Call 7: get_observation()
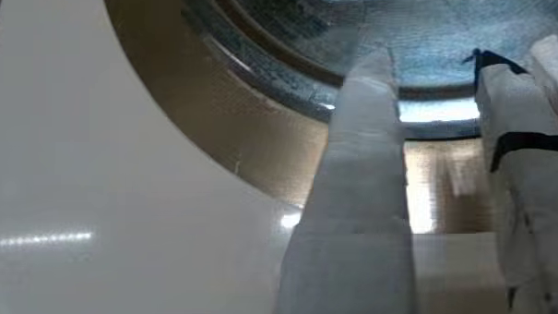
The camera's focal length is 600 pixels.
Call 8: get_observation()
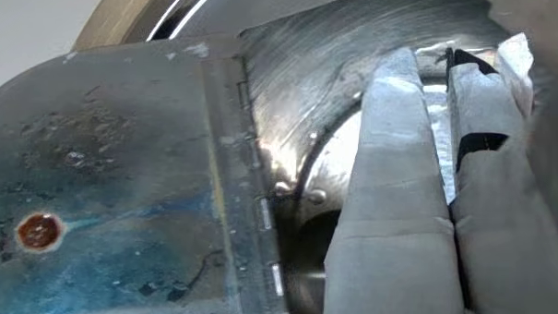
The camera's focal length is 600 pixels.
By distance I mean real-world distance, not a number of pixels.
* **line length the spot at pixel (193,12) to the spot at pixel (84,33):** 53 millimeters.
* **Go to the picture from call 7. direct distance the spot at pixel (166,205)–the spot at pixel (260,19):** 81 millimeters.
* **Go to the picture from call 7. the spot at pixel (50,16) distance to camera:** 273 millimeters.
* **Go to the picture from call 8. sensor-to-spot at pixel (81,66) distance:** 206 millimeters.
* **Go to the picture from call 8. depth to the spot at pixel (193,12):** 266 millimeters.
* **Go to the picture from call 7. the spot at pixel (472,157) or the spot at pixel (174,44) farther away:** The spot at pixel (174,44).
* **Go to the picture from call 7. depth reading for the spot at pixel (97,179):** 254 millimeters.
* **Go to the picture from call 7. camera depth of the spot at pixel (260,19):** 239 millimeters.
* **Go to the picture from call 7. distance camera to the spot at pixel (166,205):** 244 millimeters.
